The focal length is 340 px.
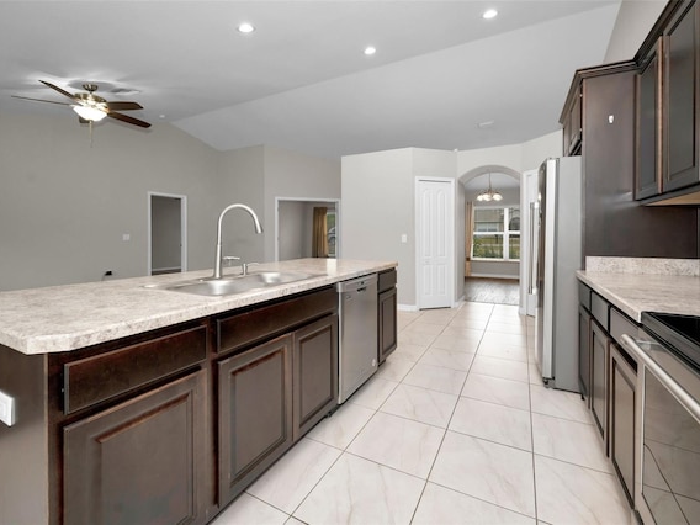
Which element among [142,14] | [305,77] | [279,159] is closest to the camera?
[142,14]

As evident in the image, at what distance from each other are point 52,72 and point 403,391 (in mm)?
5153

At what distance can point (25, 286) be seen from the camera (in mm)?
5136

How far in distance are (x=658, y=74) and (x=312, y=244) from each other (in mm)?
9399

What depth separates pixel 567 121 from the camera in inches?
122

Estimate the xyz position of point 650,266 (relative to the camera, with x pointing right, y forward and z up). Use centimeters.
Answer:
(202, 230, -3)

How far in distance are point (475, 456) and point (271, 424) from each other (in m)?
1.08

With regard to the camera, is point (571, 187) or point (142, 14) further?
point (142, 14)

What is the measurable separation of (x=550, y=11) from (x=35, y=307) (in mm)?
4387

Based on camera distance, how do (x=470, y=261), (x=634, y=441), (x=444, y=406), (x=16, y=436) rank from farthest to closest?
(x=470, y=261), (x=444, y=406), (x=634, y=441), (x=16, y=436)

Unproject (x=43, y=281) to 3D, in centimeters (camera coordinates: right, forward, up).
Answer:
(-483, 525, -30)

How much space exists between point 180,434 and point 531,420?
6.67 feet

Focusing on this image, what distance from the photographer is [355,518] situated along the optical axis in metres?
1.38

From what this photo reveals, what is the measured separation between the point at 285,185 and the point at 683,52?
643 cm

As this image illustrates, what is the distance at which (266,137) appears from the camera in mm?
6714

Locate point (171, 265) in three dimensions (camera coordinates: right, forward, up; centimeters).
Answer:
(-428, 803, -7)

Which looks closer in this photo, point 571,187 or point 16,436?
point 16,436

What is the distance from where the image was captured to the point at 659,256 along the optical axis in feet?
7.47

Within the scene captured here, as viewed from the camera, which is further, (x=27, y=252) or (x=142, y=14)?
(x=27, y=252)

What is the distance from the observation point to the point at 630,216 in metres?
2.35

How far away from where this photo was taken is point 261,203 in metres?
7.06

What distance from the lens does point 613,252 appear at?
2.38 m

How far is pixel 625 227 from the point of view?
2363mm
